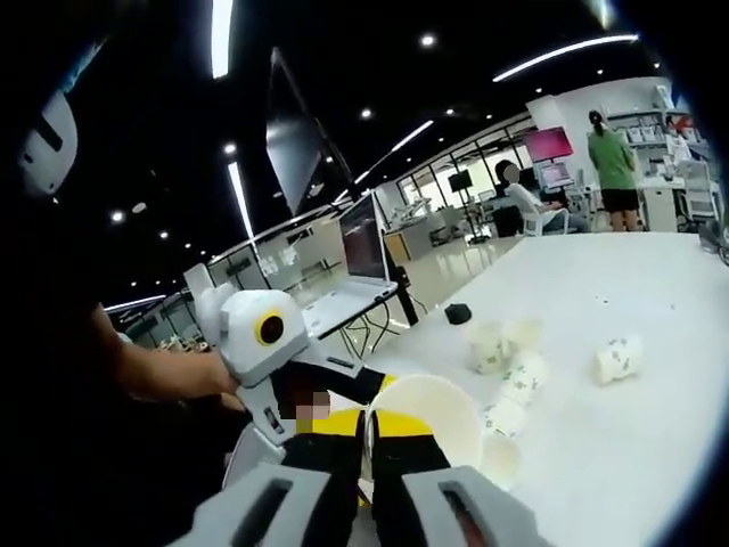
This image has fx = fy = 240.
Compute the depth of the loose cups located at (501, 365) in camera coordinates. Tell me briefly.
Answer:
Approximately 37.2 cm.
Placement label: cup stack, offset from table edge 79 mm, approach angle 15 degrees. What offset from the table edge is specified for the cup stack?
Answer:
79 mm.
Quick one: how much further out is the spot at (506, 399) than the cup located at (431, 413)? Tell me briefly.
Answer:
Estimated 12.0 cm.
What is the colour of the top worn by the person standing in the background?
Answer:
Green.
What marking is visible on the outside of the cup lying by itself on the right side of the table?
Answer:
It bears a pattern of small green printed shapes on a pale background.
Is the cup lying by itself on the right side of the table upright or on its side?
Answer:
It is lying on its side.
